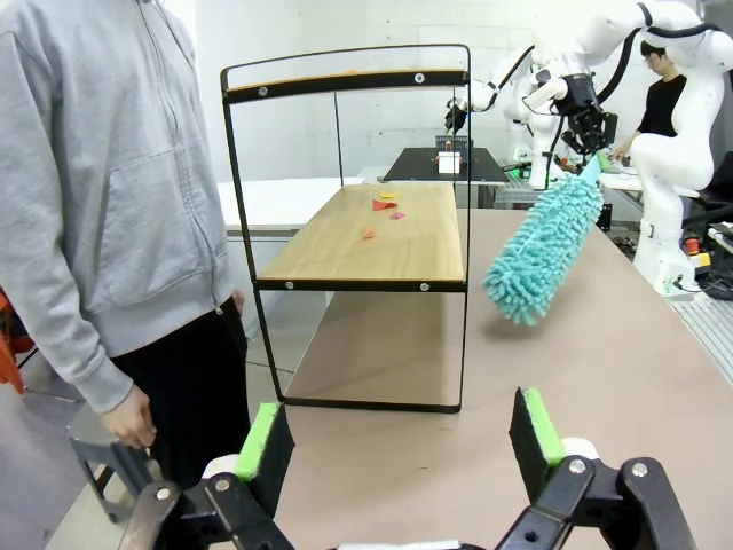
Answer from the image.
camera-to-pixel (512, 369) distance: 19.4 inches
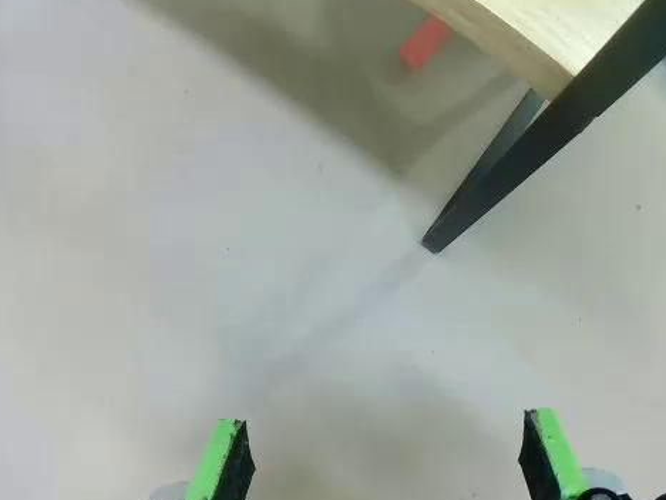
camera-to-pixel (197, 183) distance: 10.5 inches
